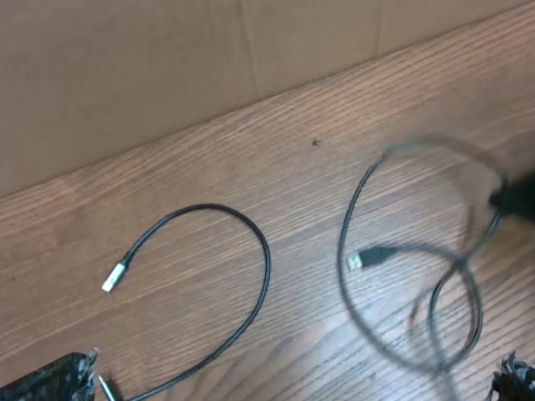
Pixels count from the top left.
The horizontal offset in the image from the tool tip to the small plug at (117, 271) is 18 cm left.
Along the camera's viewing axis, the small plug at (117, 271) is 41 cm out.
